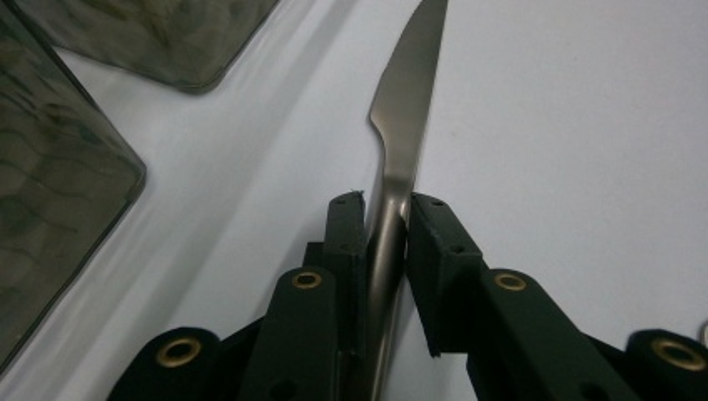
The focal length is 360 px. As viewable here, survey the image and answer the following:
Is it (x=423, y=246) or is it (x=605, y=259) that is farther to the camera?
(x=605, y=259)

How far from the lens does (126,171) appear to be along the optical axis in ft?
0.354

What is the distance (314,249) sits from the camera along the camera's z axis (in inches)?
3.43

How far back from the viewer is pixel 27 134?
0.077 metres

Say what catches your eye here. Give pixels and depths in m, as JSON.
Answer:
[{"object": "knife", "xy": [404, 117], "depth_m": 0.134}, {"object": "white counter", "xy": [566, 126], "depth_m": 0.139}]

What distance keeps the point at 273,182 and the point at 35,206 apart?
61 millimetres

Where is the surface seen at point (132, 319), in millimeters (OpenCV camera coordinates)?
(-62, 33, 100)

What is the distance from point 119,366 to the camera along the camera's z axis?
0.095 metres

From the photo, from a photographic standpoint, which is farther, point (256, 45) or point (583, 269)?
point (256, 45)

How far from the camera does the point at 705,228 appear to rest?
0.401 feet

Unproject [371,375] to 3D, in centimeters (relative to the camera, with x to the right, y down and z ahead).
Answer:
(0.4, 4.0, 8.3)

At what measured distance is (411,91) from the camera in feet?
0.461

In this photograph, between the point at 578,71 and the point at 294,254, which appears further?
the point at 578,71

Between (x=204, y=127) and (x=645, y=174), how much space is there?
0.160 meters

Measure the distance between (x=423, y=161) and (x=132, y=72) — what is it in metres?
0.115

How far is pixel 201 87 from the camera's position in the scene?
0.435ft

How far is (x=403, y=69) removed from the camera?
0.477 ft

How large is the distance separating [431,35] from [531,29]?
47 millimetres
